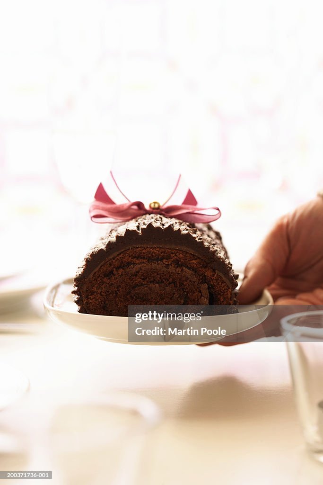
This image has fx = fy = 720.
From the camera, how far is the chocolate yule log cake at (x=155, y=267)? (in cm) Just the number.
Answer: 62.7
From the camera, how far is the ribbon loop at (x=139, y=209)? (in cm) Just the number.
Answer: 70.5
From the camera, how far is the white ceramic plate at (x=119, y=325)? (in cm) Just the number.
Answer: 59.7
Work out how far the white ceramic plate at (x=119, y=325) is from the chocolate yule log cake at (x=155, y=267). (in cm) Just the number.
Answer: 6.3
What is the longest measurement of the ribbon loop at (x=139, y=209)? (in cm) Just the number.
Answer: 12.6
